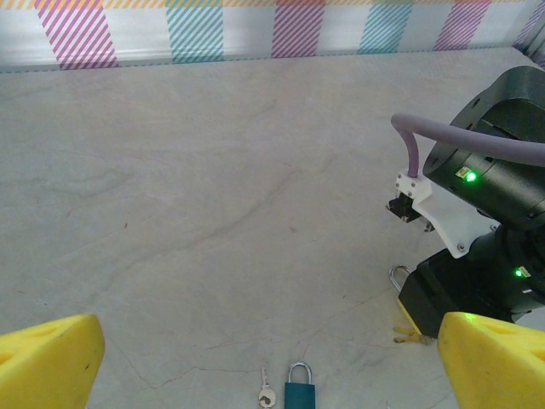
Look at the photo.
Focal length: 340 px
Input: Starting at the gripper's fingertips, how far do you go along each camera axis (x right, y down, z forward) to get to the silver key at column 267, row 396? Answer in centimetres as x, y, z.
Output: (-0.1, 12.0, 17.7)
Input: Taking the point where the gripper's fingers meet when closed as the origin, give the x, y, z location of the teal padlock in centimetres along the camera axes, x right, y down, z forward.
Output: (2.5, 11.6, 17.1)
